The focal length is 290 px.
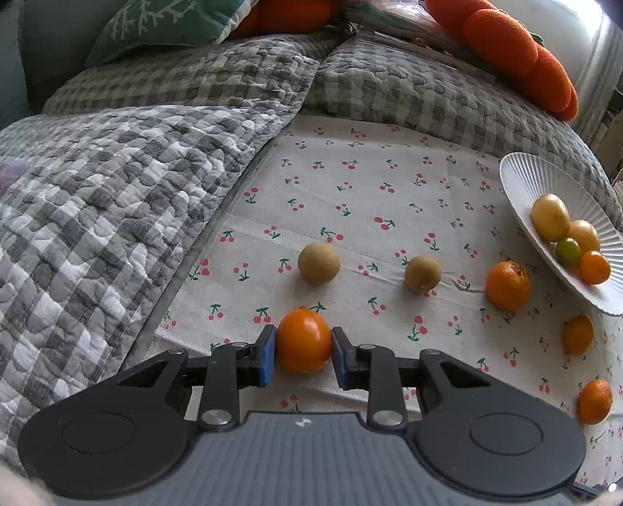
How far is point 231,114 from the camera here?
0.239 metres

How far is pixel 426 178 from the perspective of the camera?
10.46 inches

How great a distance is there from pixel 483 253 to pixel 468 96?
22.5 cm

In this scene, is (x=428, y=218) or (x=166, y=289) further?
(x=428, y=218)

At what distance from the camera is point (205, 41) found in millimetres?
268

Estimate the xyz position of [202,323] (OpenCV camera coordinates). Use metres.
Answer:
(-0.063, 0.036, 0.174)

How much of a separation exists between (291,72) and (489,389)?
0.338 m

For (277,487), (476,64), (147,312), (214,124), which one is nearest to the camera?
(277,487)

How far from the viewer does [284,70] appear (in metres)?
0.275

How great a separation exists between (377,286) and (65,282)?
20.2 cm

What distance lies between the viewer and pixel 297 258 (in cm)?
20.6

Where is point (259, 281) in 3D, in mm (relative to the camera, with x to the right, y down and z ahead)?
(-29, 10, 194)

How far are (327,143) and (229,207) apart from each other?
13.0 centimetres

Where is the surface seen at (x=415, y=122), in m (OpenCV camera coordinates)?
(0.139, -0.177, 0.305)

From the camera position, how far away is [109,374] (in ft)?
0.438

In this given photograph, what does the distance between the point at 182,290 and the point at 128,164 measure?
10.2cm

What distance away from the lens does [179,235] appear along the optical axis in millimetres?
179

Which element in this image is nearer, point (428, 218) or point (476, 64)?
point (428, 218)

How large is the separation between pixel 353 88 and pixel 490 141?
0.187 meters

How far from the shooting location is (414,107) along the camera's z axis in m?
0.293

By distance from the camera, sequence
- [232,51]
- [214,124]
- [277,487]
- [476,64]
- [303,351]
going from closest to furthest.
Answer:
[277,487], [303,351], [214,124], [232,51], [476,64]

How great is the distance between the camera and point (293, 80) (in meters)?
0.277

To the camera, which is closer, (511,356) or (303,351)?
(303,351)
